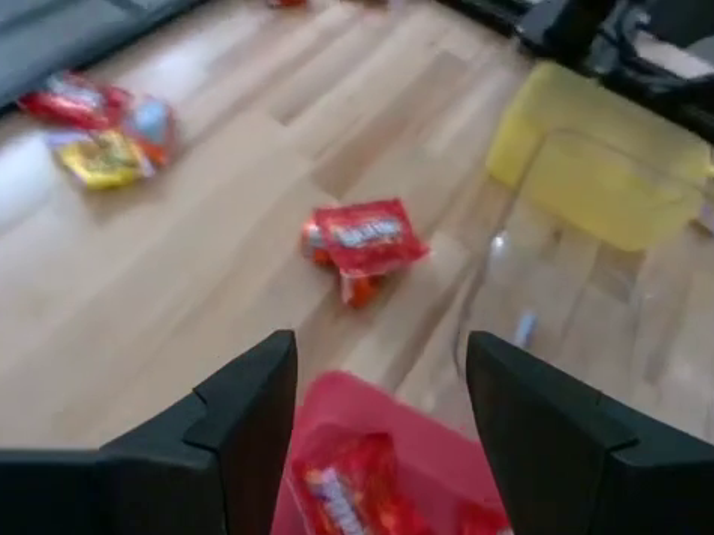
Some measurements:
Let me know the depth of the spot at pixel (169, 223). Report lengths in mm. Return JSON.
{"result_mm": 394}
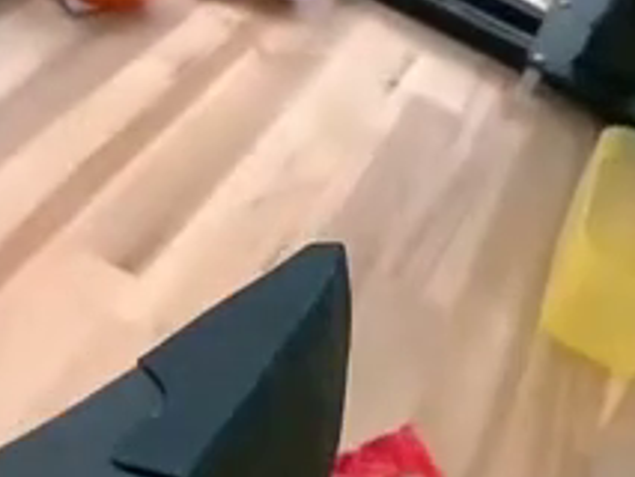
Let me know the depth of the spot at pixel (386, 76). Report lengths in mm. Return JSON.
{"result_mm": 633}
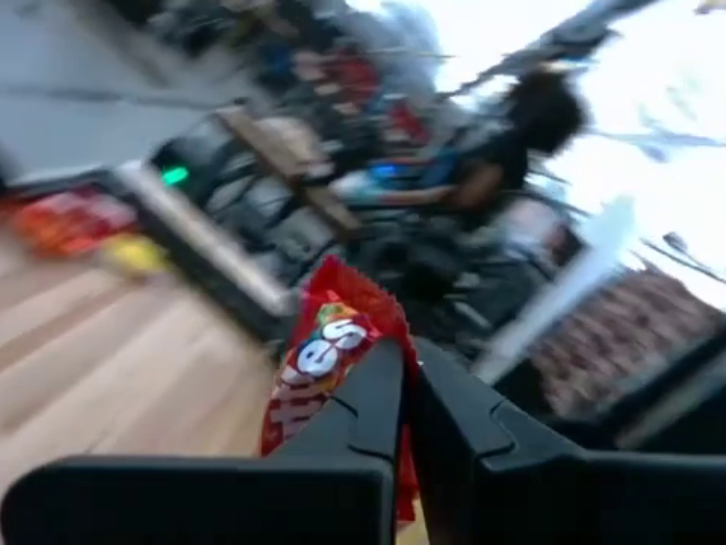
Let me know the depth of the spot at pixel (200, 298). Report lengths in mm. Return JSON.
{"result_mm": 647}
